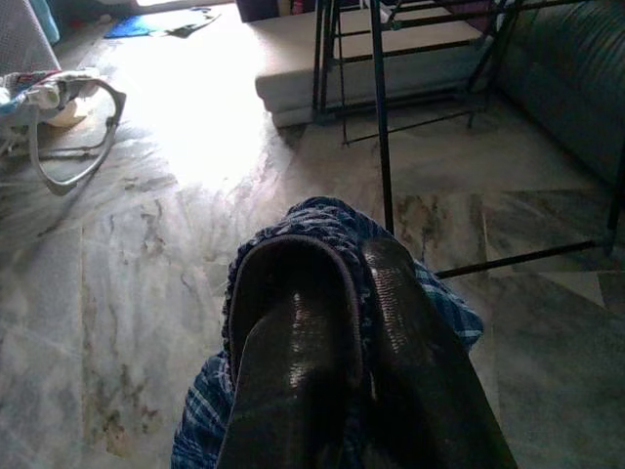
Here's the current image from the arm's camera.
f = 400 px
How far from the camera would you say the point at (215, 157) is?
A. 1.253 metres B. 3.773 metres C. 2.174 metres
A. 1.253 metres

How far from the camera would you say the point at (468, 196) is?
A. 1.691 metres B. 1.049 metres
B. 1.049 metres

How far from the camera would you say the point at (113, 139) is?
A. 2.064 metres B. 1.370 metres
B. 1.370 metres

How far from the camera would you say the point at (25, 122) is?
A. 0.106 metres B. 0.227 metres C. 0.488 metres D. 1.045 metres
D. 1.045 metres

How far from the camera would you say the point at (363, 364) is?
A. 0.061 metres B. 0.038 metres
A. 0.061 metres

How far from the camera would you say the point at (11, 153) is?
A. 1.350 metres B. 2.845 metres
A. 1.350 metres

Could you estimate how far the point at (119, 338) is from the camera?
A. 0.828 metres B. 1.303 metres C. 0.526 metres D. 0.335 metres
A. 0.828 metres

